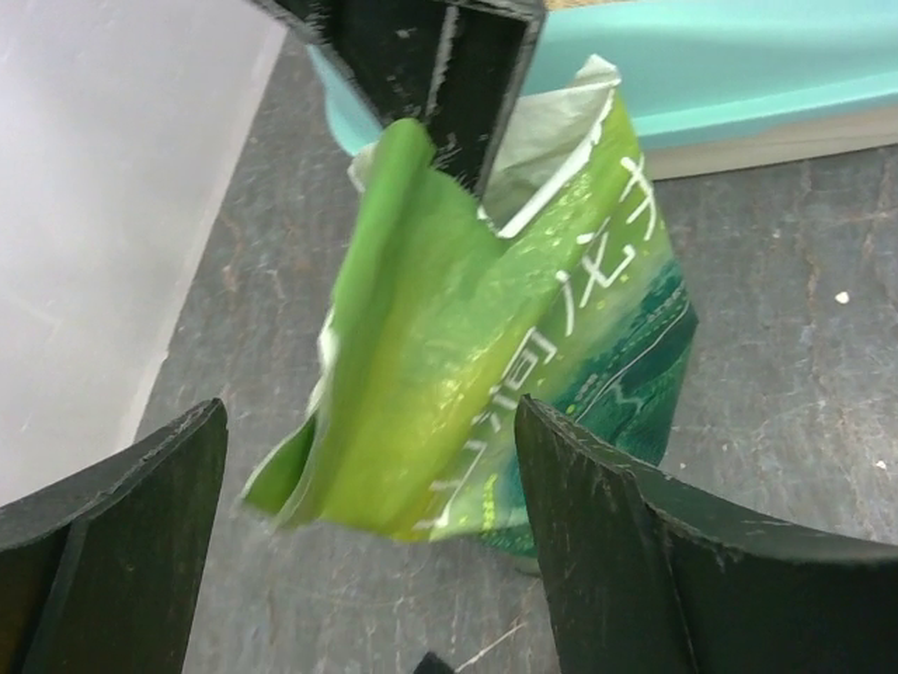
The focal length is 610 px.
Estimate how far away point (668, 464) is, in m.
0.374
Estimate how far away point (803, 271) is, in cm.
37.3
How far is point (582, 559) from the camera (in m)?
0.102
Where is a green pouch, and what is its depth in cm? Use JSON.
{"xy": [486, 315], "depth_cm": 21.9}
